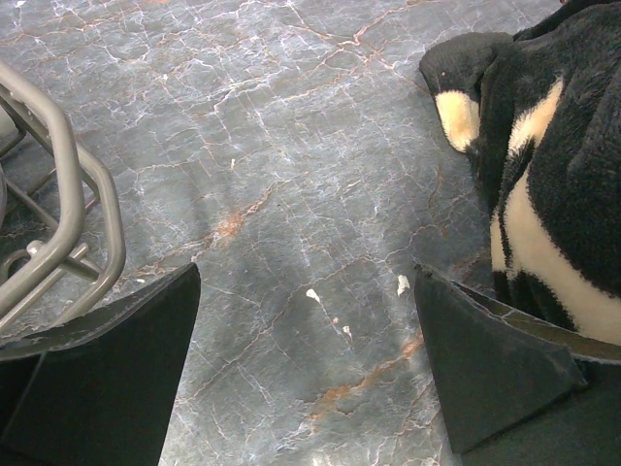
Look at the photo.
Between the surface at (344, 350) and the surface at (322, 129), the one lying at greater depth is the surface at (322, 129).
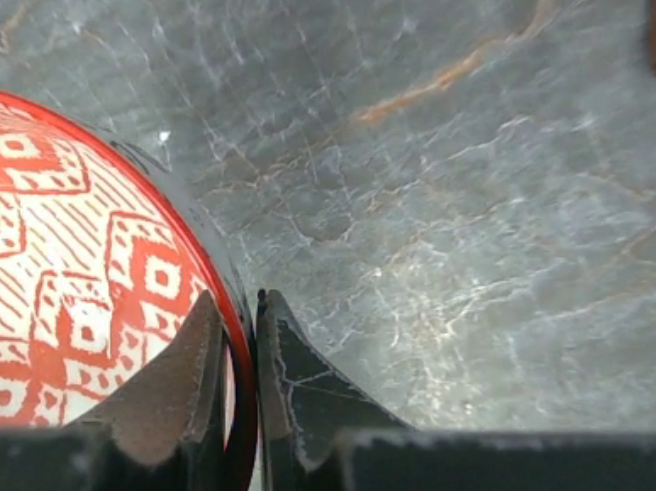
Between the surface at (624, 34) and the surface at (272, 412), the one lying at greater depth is the surface at (624, 34).
